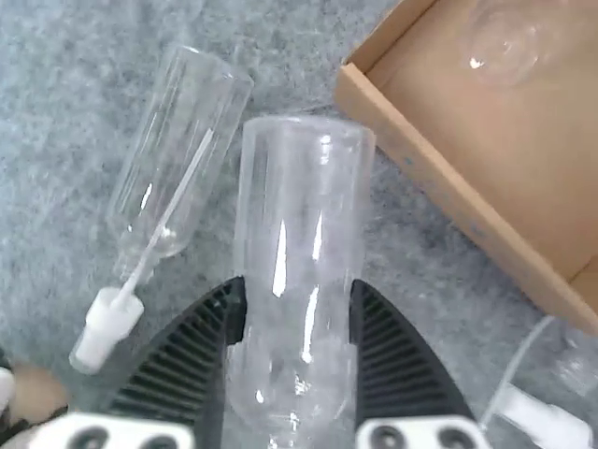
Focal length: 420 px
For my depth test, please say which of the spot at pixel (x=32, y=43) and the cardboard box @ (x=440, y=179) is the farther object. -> The spot at pixel (x=32, y=43)
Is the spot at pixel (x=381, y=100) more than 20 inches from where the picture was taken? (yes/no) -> No
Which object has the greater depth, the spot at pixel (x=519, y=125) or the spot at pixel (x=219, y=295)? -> The spot at pixel (x=519, y=125)
